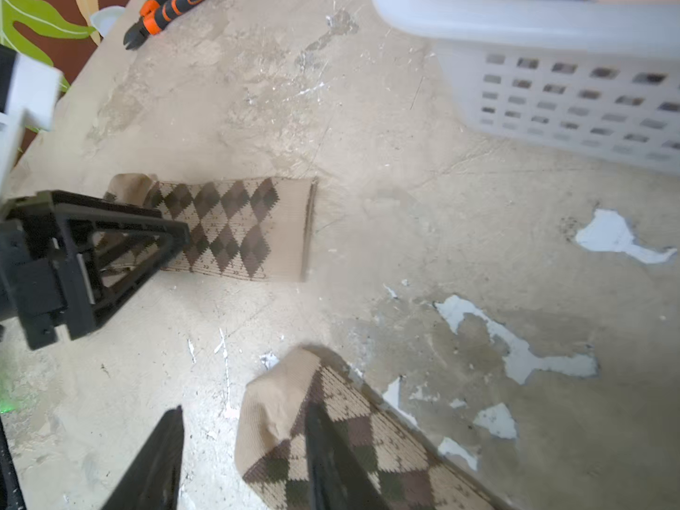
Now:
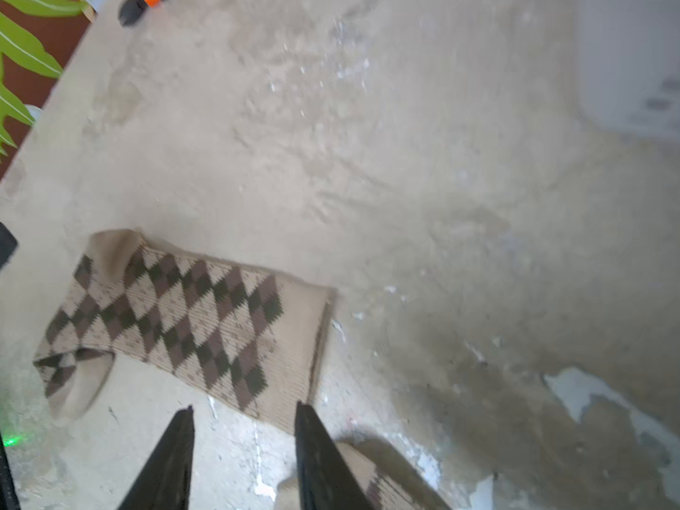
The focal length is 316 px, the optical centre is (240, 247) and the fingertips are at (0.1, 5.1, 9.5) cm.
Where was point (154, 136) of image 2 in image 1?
[151, 139]
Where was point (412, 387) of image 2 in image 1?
[345, 320]
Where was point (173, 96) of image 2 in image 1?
[169, 107]
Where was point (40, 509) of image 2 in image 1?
[32, 460]
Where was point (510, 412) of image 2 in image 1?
[411, 331]
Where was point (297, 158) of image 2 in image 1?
[267, 155]
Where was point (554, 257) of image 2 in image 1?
[444, 221]
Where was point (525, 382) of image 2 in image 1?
[423, 309]
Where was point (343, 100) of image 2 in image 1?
[304, 111]
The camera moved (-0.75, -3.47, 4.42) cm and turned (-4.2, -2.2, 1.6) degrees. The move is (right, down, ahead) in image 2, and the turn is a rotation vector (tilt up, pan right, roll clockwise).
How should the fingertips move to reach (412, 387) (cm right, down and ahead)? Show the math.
Match in image 1: (345, 320)
Lens distortion: small
Without the rotation = (345, 320) rotated by (4.2, 2.2, -1.6) degrees = (359, 294)
Disparity in y = 294 - 387 = -93 px
Pixels from centre = 294 - 247 = 47 px
Depth = (focal length * move down - pixels from centre * move ahead) / disparity = (316 * (-3.47) - 47 * 4.42) / (-93) = (-1096.52 - 207.74) / (-93) = -1304.26 / (-93) = 14.0 cm
Right of the camera ≈ 7.6 cm
Down from the camera ≈ 5.8 cm
Offset = (right, down, depth) - fingertips = (7.6, 5.8, 14.0) - (0.1, 5.1, 9.5) = (7.5, 0.7, 4.5) cm
Would closing now pinch that exact spot? no
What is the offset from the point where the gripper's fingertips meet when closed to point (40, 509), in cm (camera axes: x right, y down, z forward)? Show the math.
Match in image 1: (32, 460)
Lens distortion: small
Without the rotation = (32, 460) rotated by (4.2, 2.2, -1.6) degrees = (63, 429)
Disparity in y = 429 - 509 = -80 px
Pixels from centre = 429 - 247 = 182 px
Depth = (focal length * move down - pixels from centre * move ahead) / disparity = (316 * (-3.47) - 182 * 4.42) / (-80) = (-1096.52 - 804.44) / (-80) = -1900.96 / (-80) = 23.8 cm
Right of the camera ≈ -15.1 cm
Down from the camera ≈ 18.5 cm
Offset = (right, down, depth) - fingertips = (-15.1, 18.5, 23.8) - (0.1, 5.1, 9.5) = (-15.2, 13.4, 14.3) cm
Would closing now pinch that exact spot? no
